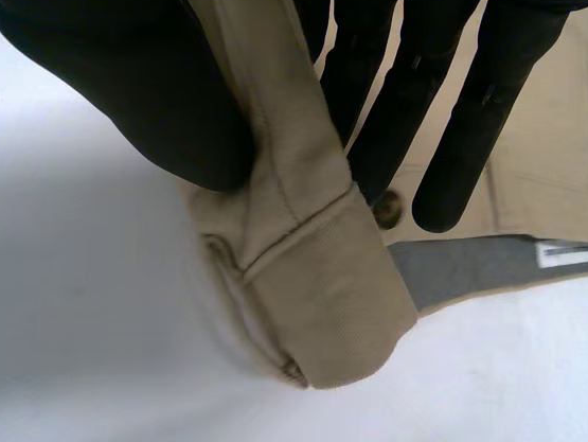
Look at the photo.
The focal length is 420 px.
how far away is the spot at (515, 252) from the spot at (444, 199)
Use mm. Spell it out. One hundred fifty-six millimetres.
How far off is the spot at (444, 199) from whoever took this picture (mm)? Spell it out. One hundred twenty-five millimetres.
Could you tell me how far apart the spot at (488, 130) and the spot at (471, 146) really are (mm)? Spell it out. Six millimetres.
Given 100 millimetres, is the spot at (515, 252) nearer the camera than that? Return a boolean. False
